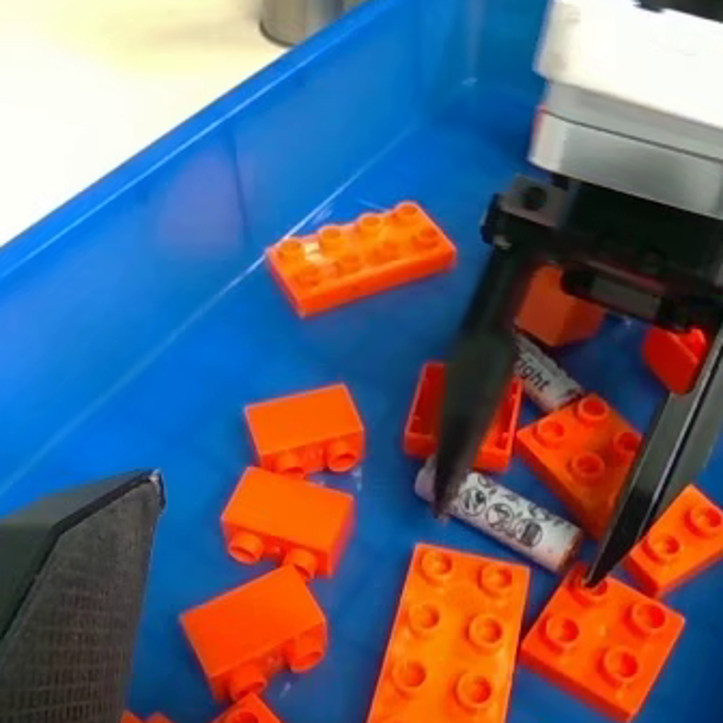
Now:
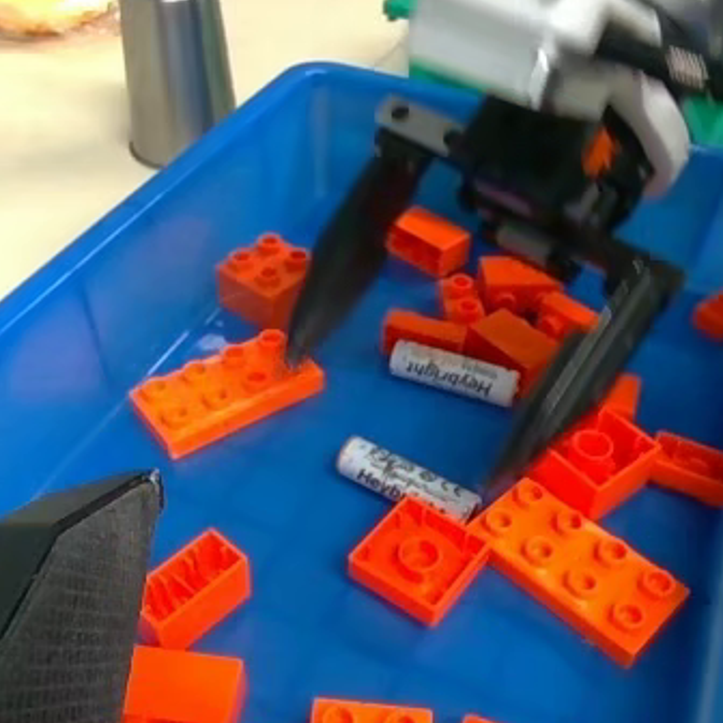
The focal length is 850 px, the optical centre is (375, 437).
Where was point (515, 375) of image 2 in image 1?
hidden
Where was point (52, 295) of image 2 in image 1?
[201, 140]
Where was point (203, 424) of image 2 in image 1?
[333, 286]
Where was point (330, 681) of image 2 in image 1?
[433, 530]
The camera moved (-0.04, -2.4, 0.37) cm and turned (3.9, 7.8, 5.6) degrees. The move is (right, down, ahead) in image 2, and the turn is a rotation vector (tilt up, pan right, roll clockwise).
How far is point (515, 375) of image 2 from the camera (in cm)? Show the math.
In image 1: hidden, so can't triangulate
Estimated depth ~ 29.3 cm
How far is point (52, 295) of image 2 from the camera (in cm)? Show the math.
In image 1: (201, 140)
Lens distortion: small
With the camera's turn undone = (201, 140) rotated by (-3.9, -7.8, -5.6) degrees = (55, 217)
Parallax in y = 217 - 295 = -78 px
Pixels from centre = 217 - 437 = -220 px
Depth = (focal length * move down - pixels from centre * move ahead) / parallax = (850 * (-2.4) - (-220) * 0.37) / (-78) = (-2040 - (-81.4)) / (-78) = -1958.6 / (-78) = 25.1 cm
